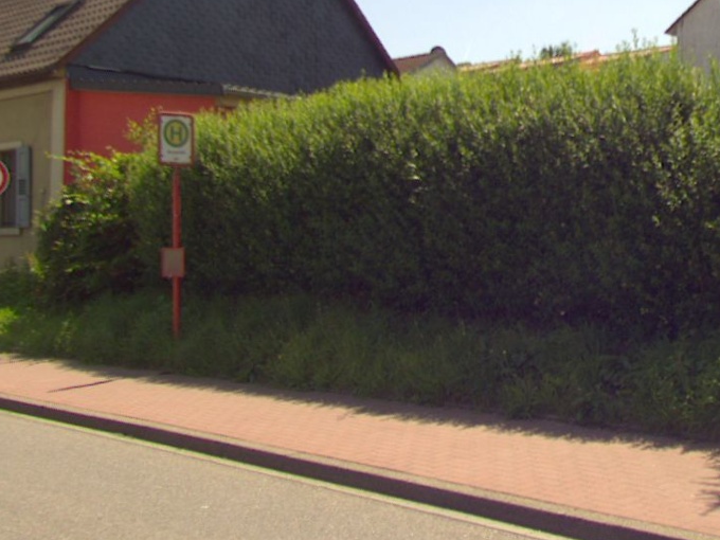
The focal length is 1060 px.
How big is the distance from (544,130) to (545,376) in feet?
7.30

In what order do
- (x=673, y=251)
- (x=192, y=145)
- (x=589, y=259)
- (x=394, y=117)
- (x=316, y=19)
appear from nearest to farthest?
(x=673, y=251), (x=589, y=259), (x=394, y=117), (x=192, y=145), (x=316, y=19)

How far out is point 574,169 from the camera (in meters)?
9.24

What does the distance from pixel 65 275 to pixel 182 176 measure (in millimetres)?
3922

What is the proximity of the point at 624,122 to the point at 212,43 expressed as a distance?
50.7ft

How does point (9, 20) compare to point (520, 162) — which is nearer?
point (520, 162)

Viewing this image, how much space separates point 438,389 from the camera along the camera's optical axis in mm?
9390

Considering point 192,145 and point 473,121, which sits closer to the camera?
point 473,121

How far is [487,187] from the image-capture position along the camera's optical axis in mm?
9859

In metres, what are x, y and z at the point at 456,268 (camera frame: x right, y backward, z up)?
(0.95, -10.35, 0.01)

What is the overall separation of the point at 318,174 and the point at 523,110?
10.1 ft

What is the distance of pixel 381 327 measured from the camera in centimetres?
1083

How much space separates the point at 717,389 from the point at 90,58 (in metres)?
16.6

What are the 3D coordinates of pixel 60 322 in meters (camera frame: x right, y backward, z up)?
(-4.17, -16.05, -0.70)

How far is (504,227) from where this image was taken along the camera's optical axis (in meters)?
9.75

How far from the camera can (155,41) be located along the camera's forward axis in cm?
2213

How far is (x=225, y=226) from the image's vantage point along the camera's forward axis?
13303 millimetres

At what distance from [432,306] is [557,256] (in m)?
1.85

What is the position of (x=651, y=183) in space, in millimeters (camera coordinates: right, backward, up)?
(2441, -8603, 701)

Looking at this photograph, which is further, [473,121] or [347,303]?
[347,303]

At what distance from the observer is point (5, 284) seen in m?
20.2

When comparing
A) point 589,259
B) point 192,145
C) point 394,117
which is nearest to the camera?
point 589,259

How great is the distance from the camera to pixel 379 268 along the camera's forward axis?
11296 mm
